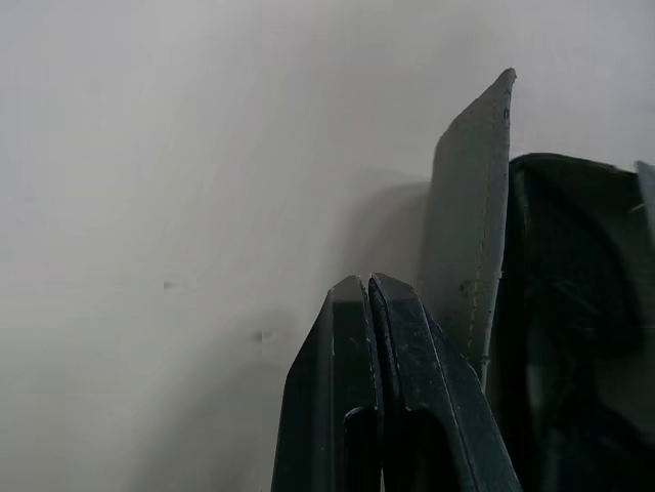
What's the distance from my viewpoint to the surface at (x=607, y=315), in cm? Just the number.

11.6

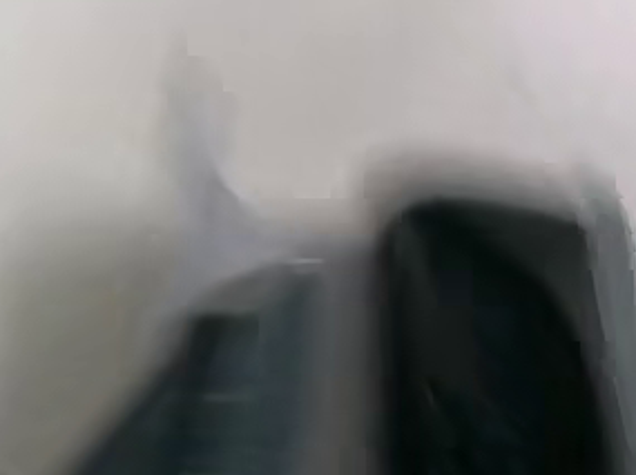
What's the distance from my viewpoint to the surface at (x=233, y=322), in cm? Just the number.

8.5

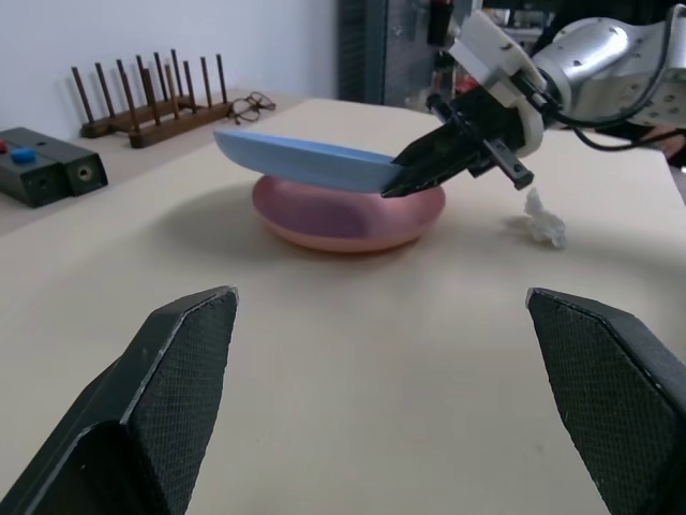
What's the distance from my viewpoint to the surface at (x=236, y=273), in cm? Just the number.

33.8

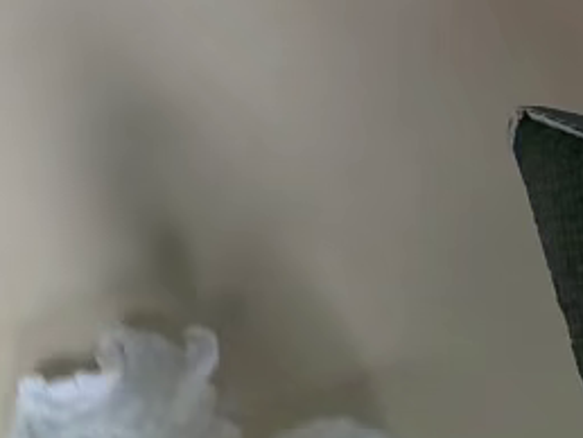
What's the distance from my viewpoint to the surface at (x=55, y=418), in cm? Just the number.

15.2

